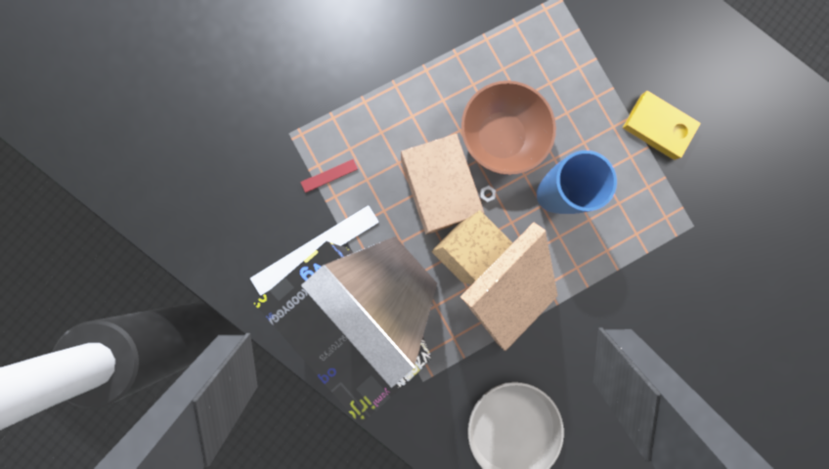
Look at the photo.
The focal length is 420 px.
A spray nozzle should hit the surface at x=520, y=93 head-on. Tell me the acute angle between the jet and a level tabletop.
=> 27 degrees
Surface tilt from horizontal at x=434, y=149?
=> 0 degrees
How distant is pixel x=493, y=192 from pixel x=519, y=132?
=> 0.079 m
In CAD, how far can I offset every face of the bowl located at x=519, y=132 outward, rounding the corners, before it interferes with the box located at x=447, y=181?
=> 0.006 m
